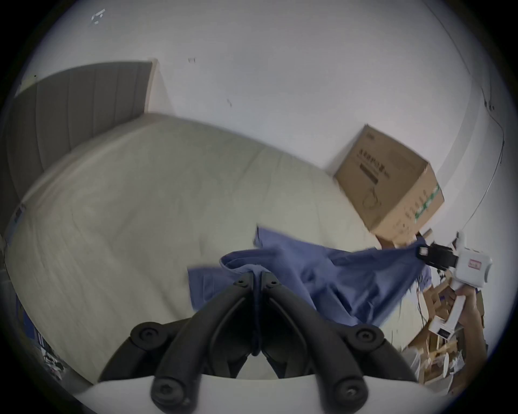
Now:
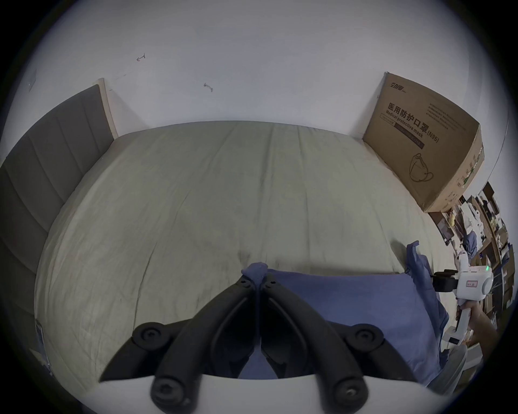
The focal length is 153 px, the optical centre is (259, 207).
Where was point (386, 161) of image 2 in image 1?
[346, 193]
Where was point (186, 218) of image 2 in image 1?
[196, 169]
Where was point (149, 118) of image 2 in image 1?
[177, 108]
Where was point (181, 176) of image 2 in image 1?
[197, 150]
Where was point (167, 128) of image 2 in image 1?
[189, 121]
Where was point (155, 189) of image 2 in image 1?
[178, 151]
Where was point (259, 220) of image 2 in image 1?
[238, 183]
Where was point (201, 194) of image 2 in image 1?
[208, 163]
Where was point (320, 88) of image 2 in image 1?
[308, 127]
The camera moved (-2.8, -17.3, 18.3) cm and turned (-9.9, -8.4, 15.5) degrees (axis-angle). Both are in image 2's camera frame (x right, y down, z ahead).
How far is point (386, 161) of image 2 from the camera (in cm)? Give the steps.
Match in image 1: (346, 193)
Lens distortion: too large to triangulate
Depth: about 61.6 cm
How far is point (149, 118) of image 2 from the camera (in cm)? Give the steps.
Match in image 1: (177, 108)
Lens distortion: too large to triangulate
Depth: about 57.2 cm
